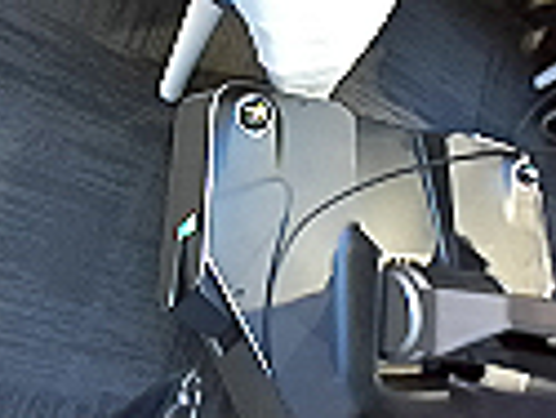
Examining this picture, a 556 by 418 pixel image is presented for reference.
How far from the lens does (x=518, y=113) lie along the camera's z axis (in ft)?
4.254

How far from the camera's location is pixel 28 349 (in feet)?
1.955

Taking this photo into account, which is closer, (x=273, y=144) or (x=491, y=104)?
(x=273, y=144)

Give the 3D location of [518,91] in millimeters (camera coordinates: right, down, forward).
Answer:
(738, -363, 1304)

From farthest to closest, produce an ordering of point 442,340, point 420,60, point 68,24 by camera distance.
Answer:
point 420,60 → point 68,24 → point 442,340

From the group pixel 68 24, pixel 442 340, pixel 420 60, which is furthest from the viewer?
pixel 420 60

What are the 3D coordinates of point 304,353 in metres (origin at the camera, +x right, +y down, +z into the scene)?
(0.032, 0.178, 0.490)

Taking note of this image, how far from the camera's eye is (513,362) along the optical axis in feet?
1.330

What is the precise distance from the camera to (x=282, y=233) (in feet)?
1.682

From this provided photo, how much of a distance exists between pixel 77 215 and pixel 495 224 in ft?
2.343

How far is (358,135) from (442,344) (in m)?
0.349

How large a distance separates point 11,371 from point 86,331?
0.122 m

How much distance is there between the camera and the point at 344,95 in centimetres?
99.6

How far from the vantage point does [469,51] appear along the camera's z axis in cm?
121.8

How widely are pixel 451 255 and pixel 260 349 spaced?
366 mm

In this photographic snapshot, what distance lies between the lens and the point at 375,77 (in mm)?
1047

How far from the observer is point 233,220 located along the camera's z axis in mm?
483

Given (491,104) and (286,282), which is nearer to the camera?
(286,282)

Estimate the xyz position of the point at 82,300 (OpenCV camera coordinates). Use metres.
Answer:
(-0.329, 0.154, 0.641)

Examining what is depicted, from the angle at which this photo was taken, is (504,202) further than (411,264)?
Yes

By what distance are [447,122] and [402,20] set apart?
11.83 inches

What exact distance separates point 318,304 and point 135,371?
0.371m

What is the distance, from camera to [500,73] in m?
1.273
